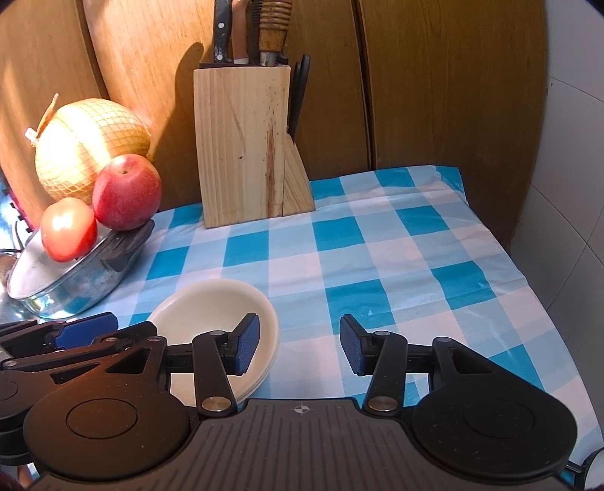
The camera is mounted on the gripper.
**Question:** Tell me the distance between the camera and pixel <437, 110>. Measure in cm. Reply in plain English.
**Answer:** Estimated at 35.1 cm.

**Question:** Not the pixel distance, the real one: how far is pixel <346, 221> from pixel <385, 194> in cm? Reply in plain English.
**Answer:** roughly 8.3 cm

**Question:** What's the distance to pixel <381, 173> from the camera position in cm? Reply in plain English.
**Answer:** Somewhere near 41.3 cm.

**Question:** Is pixel <346, 221> farther from the camera than pixel <311, 349>? Yes or no?
**Answer:** yes

**Question:** Measured from the camera, is pixel <117, 373> farther than pixel <385, 194>? Yes or no?
**Answer:** no

**Question:** what depth is pixel <316, 22> at
Measure in cm. Reply in plain English.
**Answer:** About 27.0 cm.

